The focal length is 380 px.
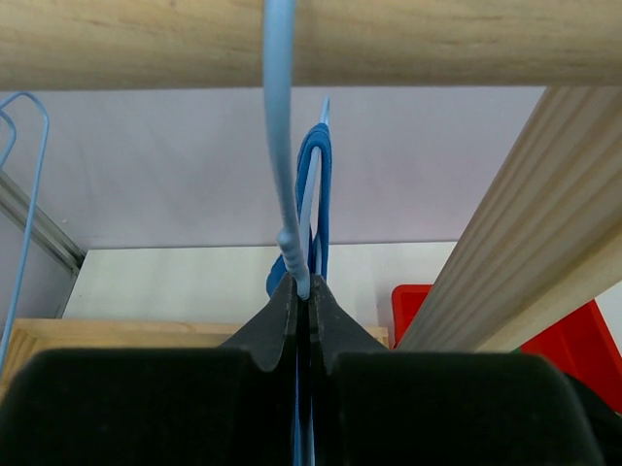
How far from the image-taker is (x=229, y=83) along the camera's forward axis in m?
0.061

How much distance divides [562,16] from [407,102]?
432 millimetres

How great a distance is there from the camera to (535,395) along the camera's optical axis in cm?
3.1

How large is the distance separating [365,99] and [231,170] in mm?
214

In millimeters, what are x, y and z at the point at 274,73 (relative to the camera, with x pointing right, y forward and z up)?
(-6, 55, 24)

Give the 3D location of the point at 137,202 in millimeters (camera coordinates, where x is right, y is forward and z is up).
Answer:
(-278, 600, 54)

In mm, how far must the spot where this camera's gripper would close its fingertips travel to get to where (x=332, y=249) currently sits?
548

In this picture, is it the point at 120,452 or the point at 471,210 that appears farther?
the point at 471,210

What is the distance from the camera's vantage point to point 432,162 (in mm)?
534

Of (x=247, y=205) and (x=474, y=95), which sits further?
(x=247, y=205)

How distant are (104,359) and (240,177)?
1.762 feet

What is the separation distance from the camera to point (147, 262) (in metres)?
0.688

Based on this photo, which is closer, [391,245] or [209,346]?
[209,346]

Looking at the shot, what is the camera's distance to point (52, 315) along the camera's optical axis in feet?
2.201

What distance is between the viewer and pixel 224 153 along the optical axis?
0.516 metres

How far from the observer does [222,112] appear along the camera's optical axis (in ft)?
1.510

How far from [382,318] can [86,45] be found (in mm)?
604

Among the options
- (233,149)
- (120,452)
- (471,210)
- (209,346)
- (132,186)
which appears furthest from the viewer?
(471,210)

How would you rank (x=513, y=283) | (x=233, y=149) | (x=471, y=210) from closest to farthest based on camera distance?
(x=513, y=283)
(x=233, y=149)
(x=471, y=210)

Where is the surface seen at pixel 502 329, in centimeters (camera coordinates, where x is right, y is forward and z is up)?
(6.4, 12.7, -3.1)

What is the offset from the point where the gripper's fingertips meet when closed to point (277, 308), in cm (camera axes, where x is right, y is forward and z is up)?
(-0.8, -4.3, -0.1)

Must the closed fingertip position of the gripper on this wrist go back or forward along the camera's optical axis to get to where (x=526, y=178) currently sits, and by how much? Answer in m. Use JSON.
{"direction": "back", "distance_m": 0.044}

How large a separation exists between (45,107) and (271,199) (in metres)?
0.312

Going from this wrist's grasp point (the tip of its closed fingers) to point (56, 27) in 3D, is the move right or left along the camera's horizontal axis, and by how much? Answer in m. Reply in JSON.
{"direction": "left", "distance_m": 0.033}

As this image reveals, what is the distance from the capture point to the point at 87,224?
2.127ft

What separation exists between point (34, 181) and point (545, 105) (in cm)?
66.2

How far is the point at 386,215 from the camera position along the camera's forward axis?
24.84 inches
